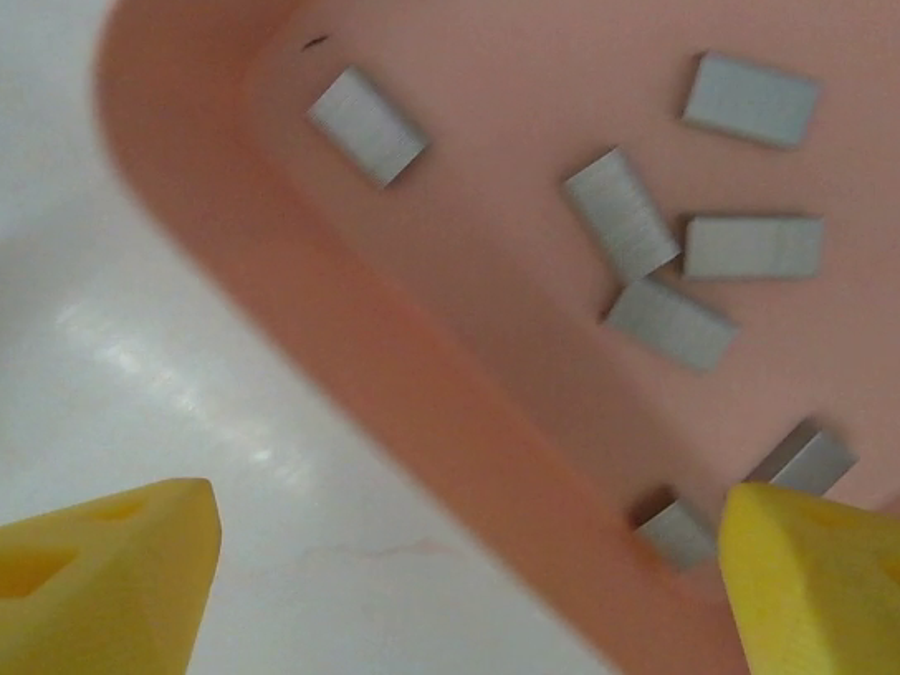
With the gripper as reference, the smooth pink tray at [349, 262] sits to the left.
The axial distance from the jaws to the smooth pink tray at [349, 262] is 4.8 cm.
